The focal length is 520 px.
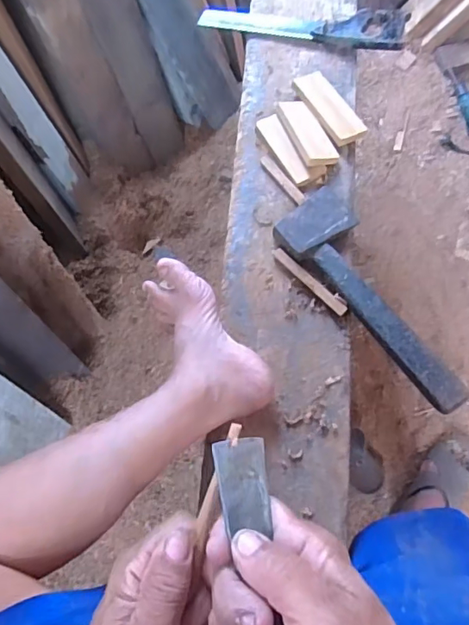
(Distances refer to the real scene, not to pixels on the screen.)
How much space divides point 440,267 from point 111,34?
3.176 feet

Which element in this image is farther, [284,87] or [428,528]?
[284,87]

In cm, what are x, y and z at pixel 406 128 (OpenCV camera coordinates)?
(48.9, -52.6, 149.6)

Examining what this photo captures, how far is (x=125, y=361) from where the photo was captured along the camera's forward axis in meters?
1.126

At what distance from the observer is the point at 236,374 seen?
609mm

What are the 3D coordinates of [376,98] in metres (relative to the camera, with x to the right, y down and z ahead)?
(0.405, -0.612, 1.500)

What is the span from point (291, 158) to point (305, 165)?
26 mm

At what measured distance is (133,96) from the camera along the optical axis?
1.224 metres

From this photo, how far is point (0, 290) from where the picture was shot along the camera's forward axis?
2.711 feet

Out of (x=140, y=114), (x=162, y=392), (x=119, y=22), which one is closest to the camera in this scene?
(x=162, y=392)

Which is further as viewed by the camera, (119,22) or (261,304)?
(119,22)

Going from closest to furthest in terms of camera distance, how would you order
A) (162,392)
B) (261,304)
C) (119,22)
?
(162,392)
(261,304)
(119,22)

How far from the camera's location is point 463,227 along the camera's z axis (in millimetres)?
1415

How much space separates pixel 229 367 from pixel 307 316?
0.149 meters

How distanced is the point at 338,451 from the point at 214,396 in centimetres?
17.4

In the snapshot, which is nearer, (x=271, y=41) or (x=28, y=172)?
(x=271, y=41)

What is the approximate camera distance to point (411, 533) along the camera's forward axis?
2.309 ft

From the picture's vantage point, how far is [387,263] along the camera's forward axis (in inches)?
54.38

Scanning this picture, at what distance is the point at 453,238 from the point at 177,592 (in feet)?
4.338

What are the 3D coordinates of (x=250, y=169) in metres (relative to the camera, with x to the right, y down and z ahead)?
(0.024, -0.216, 0.786)

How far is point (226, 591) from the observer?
27.0cm

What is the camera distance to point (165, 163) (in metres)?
1.417

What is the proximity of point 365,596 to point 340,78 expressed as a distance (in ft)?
2.606
